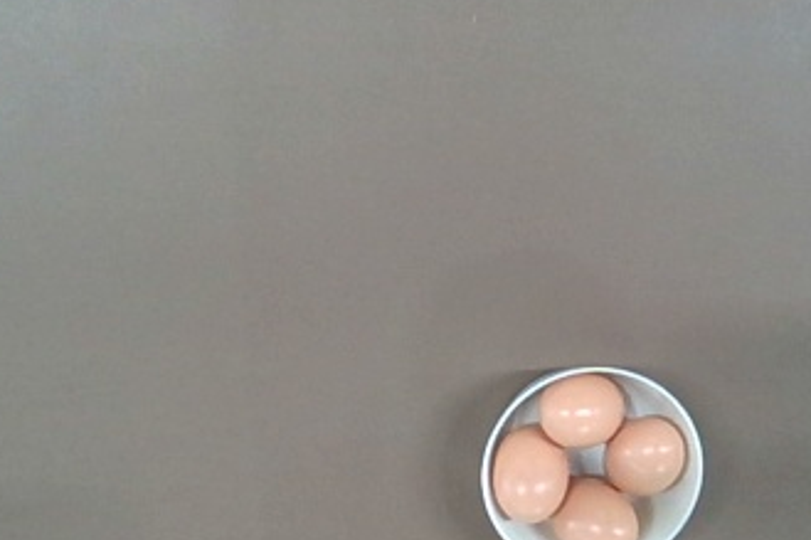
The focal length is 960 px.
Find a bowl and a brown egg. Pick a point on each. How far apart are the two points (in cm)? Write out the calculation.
Bowl: pixel (664, 516), depth ≈ 52.1 cm
Brown egg: pixel (597, 523), depth ≈ 50.6 cm
Offset across the image ≈ 3.9 cm
Depth offset = 52.1 - 50.6 = 1.5 cm
Total distance = √(offset across the image² + depth offset²) = √(3.9² + 1.5²) = 4.2 cm
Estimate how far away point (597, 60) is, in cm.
49.9
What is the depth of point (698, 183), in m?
0.516
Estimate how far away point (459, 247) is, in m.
0.519
